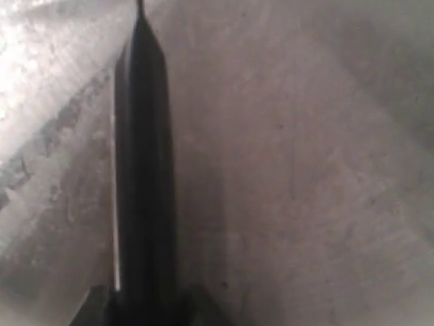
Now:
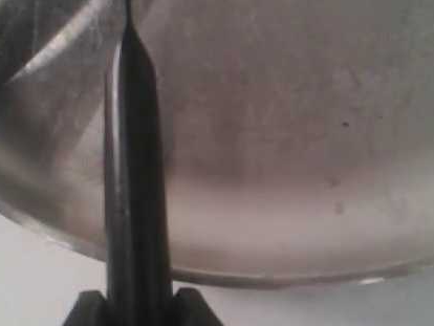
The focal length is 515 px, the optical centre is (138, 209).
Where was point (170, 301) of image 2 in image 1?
on the gripper
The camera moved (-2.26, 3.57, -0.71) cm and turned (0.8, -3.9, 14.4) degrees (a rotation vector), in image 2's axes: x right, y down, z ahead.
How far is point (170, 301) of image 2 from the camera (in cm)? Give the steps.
In image 1: it moves with the camera, so can't triangulate
Estimated depth: about 11.0 cm
